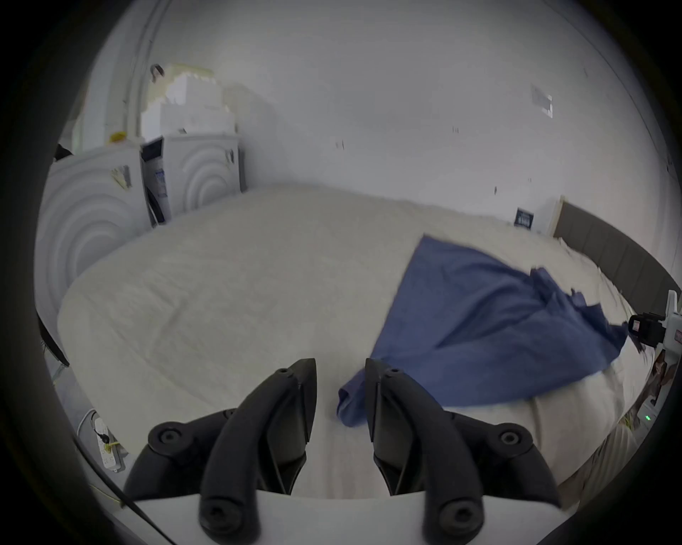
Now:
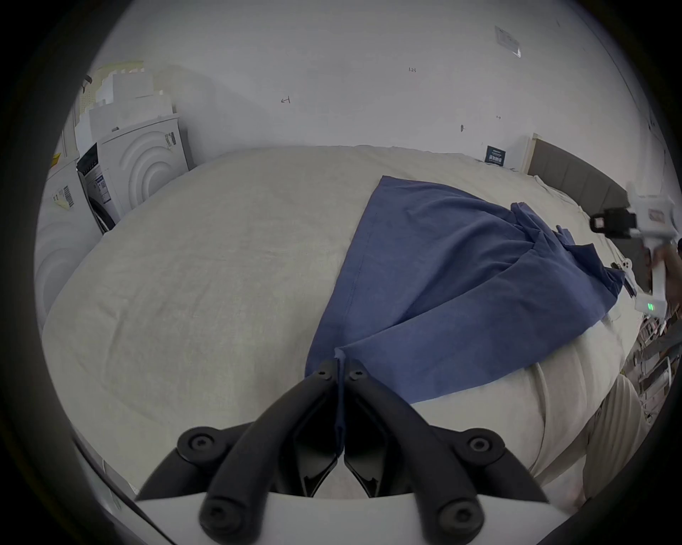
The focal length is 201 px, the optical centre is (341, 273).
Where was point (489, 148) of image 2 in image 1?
[519, 211]
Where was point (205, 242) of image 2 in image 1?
[271, 263]
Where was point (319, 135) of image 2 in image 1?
[366, 183]
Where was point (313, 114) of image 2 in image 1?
[363, 162]
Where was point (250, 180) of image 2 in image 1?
[308, 216]
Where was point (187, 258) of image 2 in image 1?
[253, 273]
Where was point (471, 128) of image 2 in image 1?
[504, 191]
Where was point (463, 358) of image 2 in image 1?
[478, 384]
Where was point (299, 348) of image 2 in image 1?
[357, 362]
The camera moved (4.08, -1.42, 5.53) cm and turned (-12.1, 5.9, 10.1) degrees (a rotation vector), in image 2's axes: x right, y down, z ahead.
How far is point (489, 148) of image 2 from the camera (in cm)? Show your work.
Same point in image 1: (519, 211)
Lens distortion: too large to triangulate
Depth ≈ 88.6 cm
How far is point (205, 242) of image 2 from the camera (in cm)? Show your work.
Same point in image 1: (271, 263)
Lens distortion: too large to triangulate
Depth ≈ 25.3 cm
